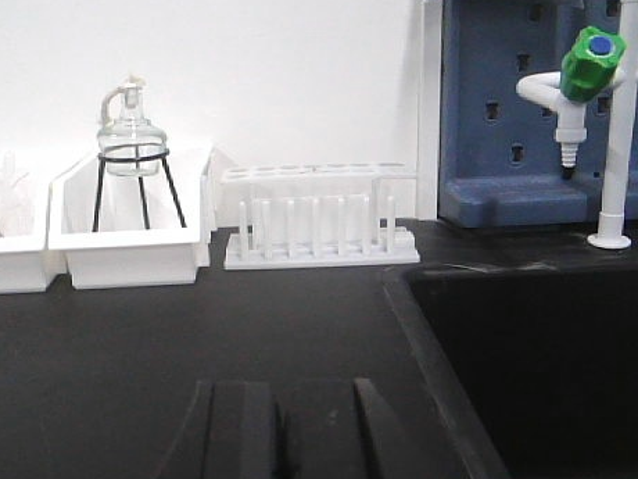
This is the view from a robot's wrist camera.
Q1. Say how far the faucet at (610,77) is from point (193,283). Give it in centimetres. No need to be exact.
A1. distance from the faucet at (610,77) to point (193,283) is roughly 44 cm

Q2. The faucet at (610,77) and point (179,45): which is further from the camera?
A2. In terms of distance to the camera, between the faucet at (610,77) and point (179,45) the larger belongs to point (179,45).

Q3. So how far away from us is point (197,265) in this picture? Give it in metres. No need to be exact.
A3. From the lens, point (197,265) is about 0.76 m away.

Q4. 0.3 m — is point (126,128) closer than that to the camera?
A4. no

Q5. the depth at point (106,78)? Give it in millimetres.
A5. The distance from the camera to point (106,78) is 858 mm.

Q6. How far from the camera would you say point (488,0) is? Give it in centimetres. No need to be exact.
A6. From the lens, point (488,0) is about 83 cm away.

